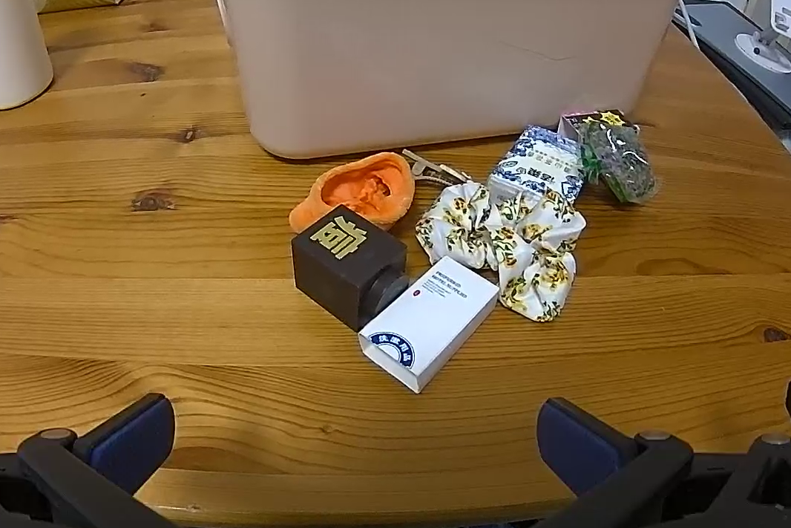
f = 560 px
If the image is revealed gradually from the bottom up, which of the green packet @ (614, 157) or the dark cube @ (350, 267) appears last?
the green packet
Would a sleeve tailored to the beige bin @ (383, 19) be too loose on the dark cube @ (350, 267)?
yes
If the arm's fingers were set just wide enough for the white box @ (412, 338), would they be too narrow for the beige bin @ (383, 19)?
yes
Does the dark cube @ (350, 267) sit sideways between the green packet @ (614, 157) and the image's left edge?
yes
Seen from the reverse side of a transparent slide of this photo, which side of the green packet @ (614, 157) is the dark cube @ (350, 267) on: right or left?
right
If the image is revealed gradually from the bottom up, which of the dark cube @ (350, 267) or the green packet @ (614, 157) appears last?
the green packet
